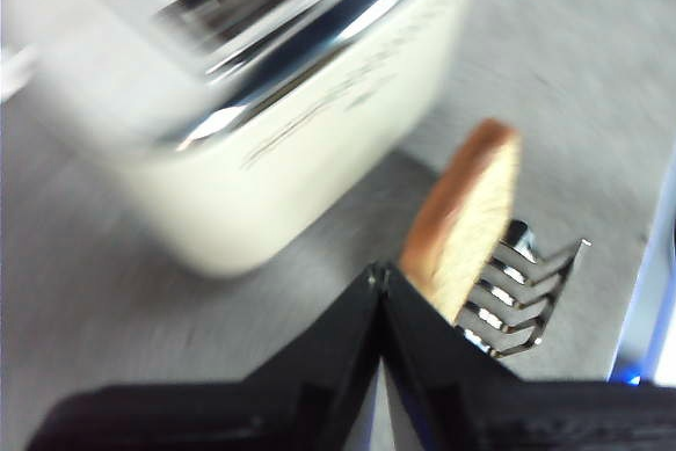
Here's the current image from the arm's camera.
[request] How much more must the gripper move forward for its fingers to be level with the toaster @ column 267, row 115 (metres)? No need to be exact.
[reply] around 0.13 m
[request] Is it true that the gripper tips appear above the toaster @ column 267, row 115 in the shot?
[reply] no
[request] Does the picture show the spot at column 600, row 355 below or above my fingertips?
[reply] below
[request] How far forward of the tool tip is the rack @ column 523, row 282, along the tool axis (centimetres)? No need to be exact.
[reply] around 22 cm
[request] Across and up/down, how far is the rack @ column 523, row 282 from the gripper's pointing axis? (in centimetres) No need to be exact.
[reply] right: 10 cm, down: 14 cm
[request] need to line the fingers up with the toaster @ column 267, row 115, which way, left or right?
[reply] left
